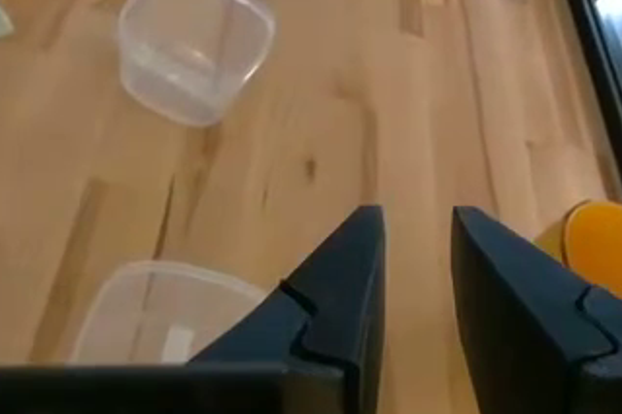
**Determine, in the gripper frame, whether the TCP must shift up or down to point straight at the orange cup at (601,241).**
Down

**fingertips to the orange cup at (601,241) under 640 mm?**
Yes

